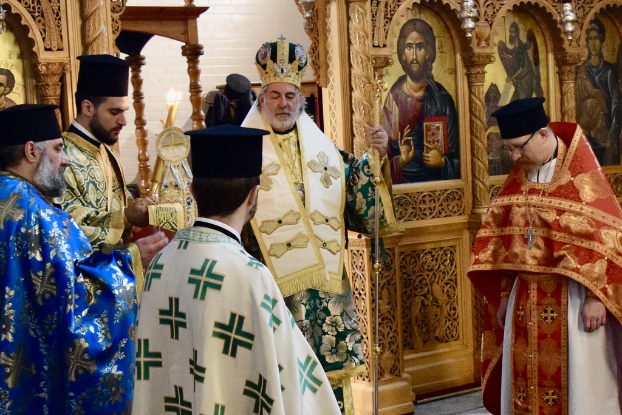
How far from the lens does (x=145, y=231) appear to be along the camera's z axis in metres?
3.65

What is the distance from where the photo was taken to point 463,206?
598cm

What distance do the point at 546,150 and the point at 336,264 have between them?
121 centimetres

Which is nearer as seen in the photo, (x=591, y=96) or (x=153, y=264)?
(x=153, y=264)

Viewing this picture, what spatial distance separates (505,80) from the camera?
627 cm

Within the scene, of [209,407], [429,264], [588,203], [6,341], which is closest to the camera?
[209,407]

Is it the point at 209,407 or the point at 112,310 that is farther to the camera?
the point at 112,310

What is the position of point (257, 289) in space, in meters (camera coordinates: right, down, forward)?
(-0.15, 0.23, 2.33)

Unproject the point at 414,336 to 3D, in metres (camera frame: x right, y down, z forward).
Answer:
(0.72, 0.90, 5.84)

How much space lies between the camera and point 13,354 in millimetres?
3230

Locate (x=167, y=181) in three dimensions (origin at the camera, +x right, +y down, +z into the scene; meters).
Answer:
(-0.59, -0.11, 3.46)

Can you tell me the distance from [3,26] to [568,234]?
121 inches

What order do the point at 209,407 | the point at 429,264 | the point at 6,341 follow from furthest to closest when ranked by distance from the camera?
the point at 429,264
the point at 6,341
the point at 209,407

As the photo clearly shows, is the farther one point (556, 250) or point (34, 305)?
point (556, 250)

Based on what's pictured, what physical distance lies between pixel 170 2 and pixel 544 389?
637cm

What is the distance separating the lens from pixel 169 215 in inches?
134

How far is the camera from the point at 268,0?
965cm

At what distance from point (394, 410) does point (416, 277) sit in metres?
0.93

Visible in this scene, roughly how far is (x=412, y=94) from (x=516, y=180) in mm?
1592

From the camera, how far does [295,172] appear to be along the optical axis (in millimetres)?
4238

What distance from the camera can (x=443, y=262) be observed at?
19.5ft

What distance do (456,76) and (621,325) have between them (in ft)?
7.96

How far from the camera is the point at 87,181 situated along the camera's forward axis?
3869 mm
